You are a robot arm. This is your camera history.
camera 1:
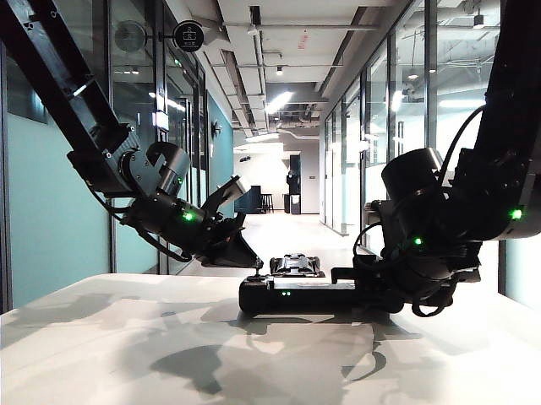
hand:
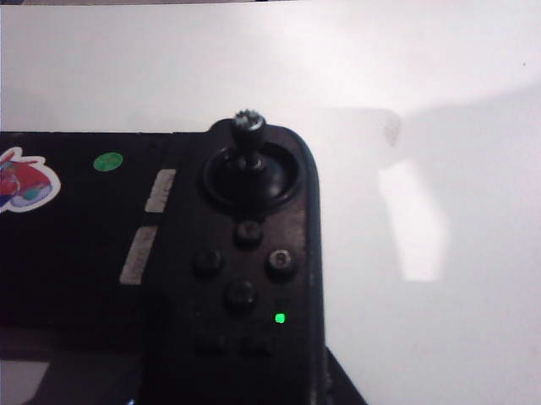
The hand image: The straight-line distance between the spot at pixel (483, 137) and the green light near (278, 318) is 13.9 cm.
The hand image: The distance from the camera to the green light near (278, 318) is 8.6 cm.
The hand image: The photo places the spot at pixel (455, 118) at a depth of 18.0 cm.
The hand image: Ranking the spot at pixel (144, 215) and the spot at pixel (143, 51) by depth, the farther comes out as the spot at pixel (143, 51).
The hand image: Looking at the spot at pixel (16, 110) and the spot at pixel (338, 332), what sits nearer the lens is the spot at pixel (338, 332).
